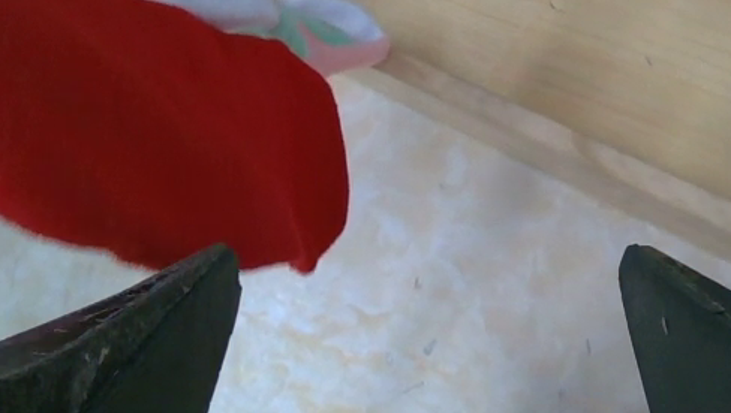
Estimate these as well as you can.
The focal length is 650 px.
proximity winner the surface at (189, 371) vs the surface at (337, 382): The surface at (189, 371)
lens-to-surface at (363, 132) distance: 43.2 centimeters
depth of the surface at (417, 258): 40.1 centimeters
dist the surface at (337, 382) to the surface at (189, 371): 28.1 centimeters
